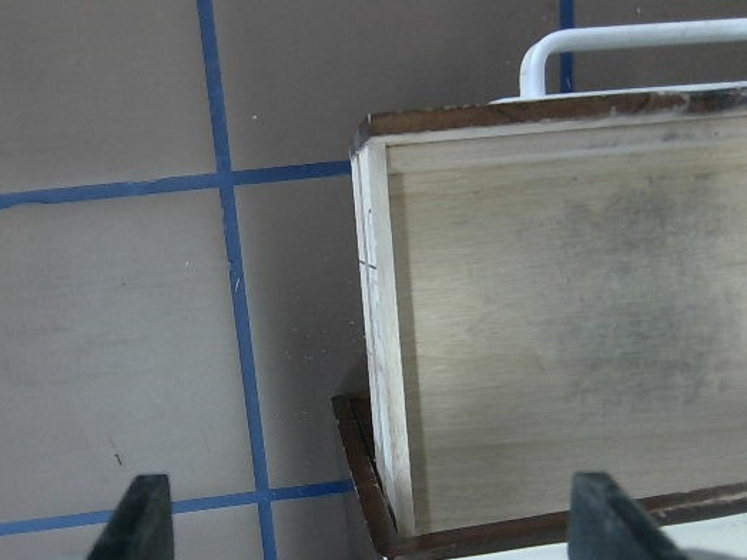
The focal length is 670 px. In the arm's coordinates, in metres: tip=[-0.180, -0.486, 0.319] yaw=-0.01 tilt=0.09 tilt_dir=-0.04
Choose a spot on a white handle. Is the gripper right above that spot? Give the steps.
White handle: at (743, 27)
Where the gripper would land: (306, 278)
Offset right in the image ≈ 0.206 m
Offset up in the image ≈ 0.138 m
Image right, in the arm's axes = (cos(yaw), sin(yaw)) = (cos(-0.01), sin(-0.01)) = (1.000, -0.010)
Image up, in the arm's axes = (-sin(yaw), cos(yaw)) = (0.010, 1.000)
Move = offset right · image right + offset up · image up = 0.206 · (1.000, -0.010) + 0.138 · (0.010, 1.000) = (0.207, 0.136) m
Goal = tip + move = (-0.180, -0.486) + (0.207, 0.136) = (0.027, -0.350) m
Distance to move = √(0.207² + 0.136²) = 0.248 m
Lined up (within 0.02 m)? 0.248 ≥ 0.02, so no
